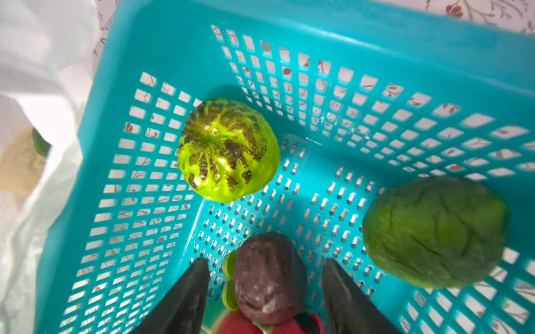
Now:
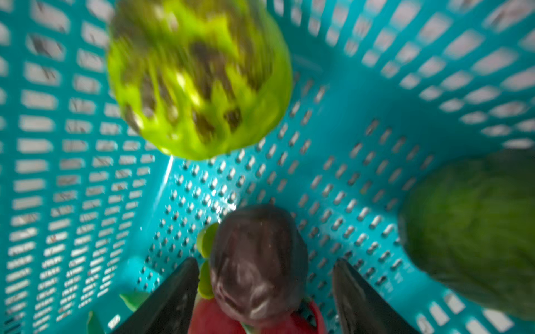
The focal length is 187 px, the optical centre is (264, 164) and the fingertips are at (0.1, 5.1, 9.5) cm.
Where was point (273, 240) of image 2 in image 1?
[276, 253]
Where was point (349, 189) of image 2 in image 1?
[331, 217]
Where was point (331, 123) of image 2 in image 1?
[315, 173]
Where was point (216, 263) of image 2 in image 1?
[237, 277]
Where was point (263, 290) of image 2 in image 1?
[271, 289]
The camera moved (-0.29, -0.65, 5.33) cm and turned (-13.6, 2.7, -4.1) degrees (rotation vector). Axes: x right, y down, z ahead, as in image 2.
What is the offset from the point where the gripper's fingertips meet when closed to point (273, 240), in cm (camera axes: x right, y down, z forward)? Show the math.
In image 1: (276, 253)
Lens distortion: small
Without the rotation = (276, 253) rotated by (13.6, -2.7, 4.1) degrees = (262, 203)
Parallax in y = 203 − 240 = -37 px
Pixels from centre = 203 − 164 = 39 px
Depth = (focal length × move down − pixels from centre × move ahead) / parallax = (187 × (-0.65) − 39 × 5.33) / (-37) = (-121.55 − 207.87) / (-37) = -329.42 / (-37) = 8.9 cm
Right of the camera ≈ 0.4 cm
Down from the camera ≈ 3.4 cm
From the fingertips = (right, down, depth) − fingertips = (0.4, 3.4, 8.9) − (0.1, 5.1, 9.5) = (0.3, -1.7, -0.6) cm
Between the fingers? maybe
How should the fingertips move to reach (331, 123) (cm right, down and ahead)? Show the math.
In image 1: (315, 173)
Lens distortion: small
Without the rotation = (315, 173) rotated by (13.6, -2.7, 4.1) degrees = (307, 132)
Parallax in x = 307 − 331 = -24 px
Pixels from centre = 307 − 264 = 43 px
Depth = (focal length × move right − pixels from centre × move ahead) / parallax = (187 × (-0.29) − 43 × 5.33) / (-24) = (-54.23 − 229.19) / (-24) = -283.42 / (-24) = 11.8 cm
Right of the camera ≈ 4.2 cm
Down from the camera ≈ -2.4 cm
From the fingertips = (right, down, depth) − fingertips = (4.2, -2.4, 11.8) − (0.1, 5.1, 9.5) = (4.1, -7.5, 2.3) cm
Between the fingers? no
